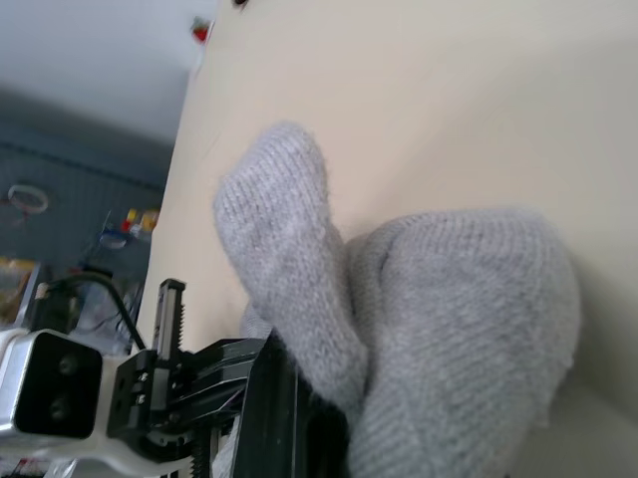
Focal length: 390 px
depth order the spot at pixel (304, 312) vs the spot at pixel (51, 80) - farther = The spot at pixel (51, 80)
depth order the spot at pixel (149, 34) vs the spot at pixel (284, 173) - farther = The spot at pixel (149, 34)
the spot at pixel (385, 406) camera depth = 6.9 centimeters
